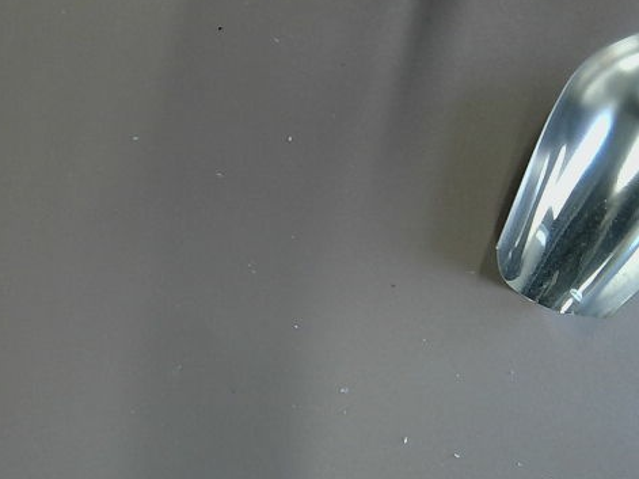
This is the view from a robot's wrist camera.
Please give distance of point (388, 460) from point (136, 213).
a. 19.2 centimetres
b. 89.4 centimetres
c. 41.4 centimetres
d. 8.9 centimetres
a. 19.2 centimetres
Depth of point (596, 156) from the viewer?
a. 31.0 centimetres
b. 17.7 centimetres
a. 31.0 centimetres
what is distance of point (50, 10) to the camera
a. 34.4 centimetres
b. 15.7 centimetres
a. 34.4 centimetres
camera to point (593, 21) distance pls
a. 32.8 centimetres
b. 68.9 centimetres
a. 32.8 centimetres
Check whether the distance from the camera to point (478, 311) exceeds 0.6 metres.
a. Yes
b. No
b. No
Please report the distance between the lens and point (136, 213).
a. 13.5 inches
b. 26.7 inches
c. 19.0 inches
a. 13.5 inches
